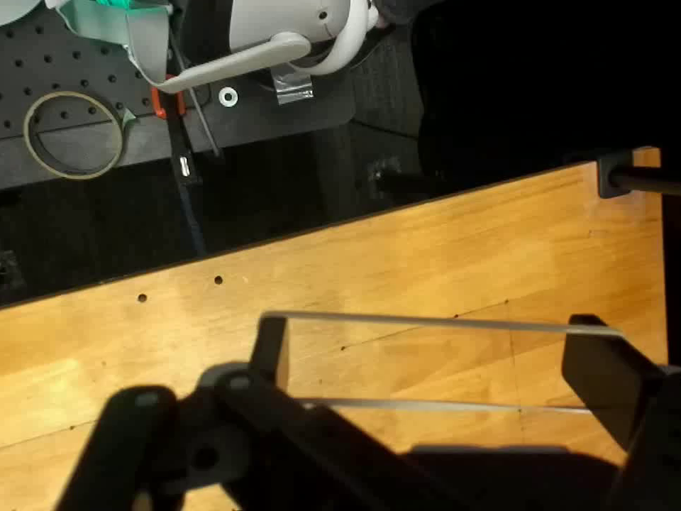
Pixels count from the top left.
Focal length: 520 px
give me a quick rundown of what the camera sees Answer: A black gripper with thin pale strips stretched between its fingers is over a light wooden surface. Beyond the wood's edge is a dark area with a tape roll, a tool with orange handles, a small washer-like ring and some white equipment with a strap.
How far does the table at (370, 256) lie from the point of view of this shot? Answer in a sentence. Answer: The depth is 23.1 in.
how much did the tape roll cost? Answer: Can't tell from the photo.
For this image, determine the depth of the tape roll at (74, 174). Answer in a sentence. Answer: It's roughly 20.3 in from the lens.
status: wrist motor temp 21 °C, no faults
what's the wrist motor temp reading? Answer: The wrist motor temp is 21 °C.
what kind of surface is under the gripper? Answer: It's a light yellowish wooden surface with a few small dark holes in it.
